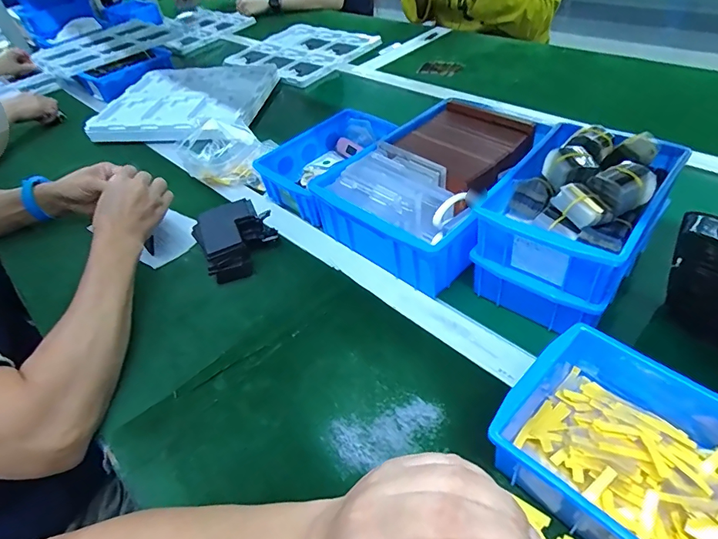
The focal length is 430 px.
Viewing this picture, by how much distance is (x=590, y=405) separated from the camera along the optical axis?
35.2 centimetres

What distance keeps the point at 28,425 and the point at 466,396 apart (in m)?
0.374

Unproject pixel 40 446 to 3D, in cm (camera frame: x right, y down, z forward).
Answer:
(-26.8, 15.0, 36.5)

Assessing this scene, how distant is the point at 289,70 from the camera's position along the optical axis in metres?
1.040

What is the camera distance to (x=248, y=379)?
439mm

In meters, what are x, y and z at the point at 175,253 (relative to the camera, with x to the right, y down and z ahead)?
(-0.257, -0.022, 0.605)

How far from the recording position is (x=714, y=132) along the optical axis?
2.298ft

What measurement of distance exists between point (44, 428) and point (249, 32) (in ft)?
4.848

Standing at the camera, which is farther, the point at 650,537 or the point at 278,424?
the point at 278,424

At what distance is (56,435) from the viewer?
37.1cm

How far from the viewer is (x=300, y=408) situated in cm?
41.1

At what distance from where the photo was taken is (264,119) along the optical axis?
0.978 m

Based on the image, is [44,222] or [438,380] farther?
[44,222]

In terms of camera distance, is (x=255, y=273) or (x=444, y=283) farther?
(x=255, y=273)

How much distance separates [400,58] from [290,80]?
10.52 inches

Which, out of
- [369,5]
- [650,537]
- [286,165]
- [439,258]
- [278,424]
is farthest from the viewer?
[369,5]

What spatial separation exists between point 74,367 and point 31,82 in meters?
1.271

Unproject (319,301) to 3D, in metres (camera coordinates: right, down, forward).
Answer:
(-0.046, 0.037, 0.505)

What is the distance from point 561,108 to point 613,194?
1.745 feet

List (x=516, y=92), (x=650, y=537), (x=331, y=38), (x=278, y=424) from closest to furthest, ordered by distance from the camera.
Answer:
(x=650, y=537) < (x=278, y=424) < (x=516, y=92) < (x=331, y=38)

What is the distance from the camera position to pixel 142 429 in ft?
1.347

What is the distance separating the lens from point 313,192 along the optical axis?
0.541 m

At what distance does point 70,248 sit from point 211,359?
378 mm
